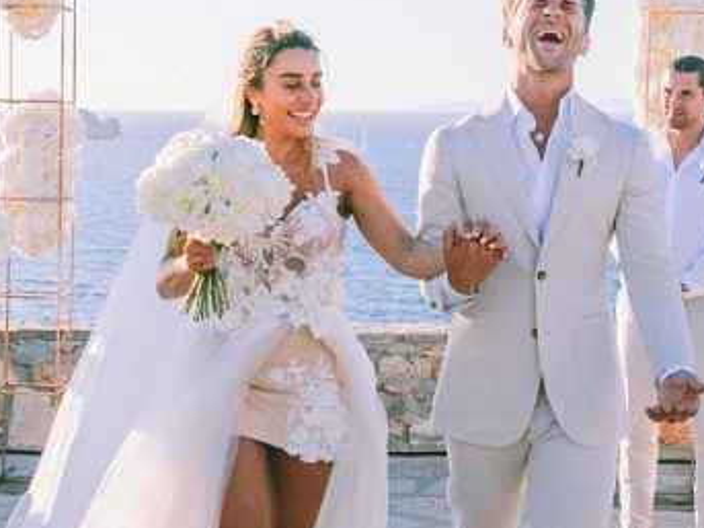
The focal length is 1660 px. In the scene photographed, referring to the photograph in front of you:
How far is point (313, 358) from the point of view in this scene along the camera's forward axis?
445cm

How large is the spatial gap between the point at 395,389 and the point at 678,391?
5.49 m

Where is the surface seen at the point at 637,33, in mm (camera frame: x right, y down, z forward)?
(1522, -1225, 8897)

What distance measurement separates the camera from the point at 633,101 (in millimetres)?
8936

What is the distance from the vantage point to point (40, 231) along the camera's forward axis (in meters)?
8.99

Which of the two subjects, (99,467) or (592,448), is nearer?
(592,448)

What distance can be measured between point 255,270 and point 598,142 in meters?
0.97

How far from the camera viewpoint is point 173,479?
440 cm

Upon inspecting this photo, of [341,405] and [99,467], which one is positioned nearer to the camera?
[341,405]

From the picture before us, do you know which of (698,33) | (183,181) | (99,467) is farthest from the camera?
(698,33)

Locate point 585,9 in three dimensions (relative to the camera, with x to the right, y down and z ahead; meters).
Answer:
(0.61, -0.67, 4.37)

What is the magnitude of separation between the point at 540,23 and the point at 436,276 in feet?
2.33

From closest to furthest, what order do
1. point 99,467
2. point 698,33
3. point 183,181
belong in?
1. point 183,181
2. point 99,467
3. point 698,33

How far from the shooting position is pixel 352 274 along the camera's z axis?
4819 centimetres

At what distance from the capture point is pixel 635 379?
7.14 m

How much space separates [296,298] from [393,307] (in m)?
32.9

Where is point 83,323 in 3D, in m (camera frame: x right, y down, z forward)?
(-1.61, 0.36, 9.93)

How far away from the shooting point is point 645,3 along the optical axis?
8.77 m

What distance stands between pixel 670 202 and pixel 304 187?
2966mm

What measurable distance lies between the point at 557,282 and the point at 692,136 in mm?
3043

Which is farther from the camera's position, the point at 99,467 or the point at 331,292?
the point at 99,467

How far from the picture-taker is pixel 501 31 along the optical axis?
183 inches

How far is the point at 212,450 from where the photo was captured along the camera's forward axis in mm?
4389
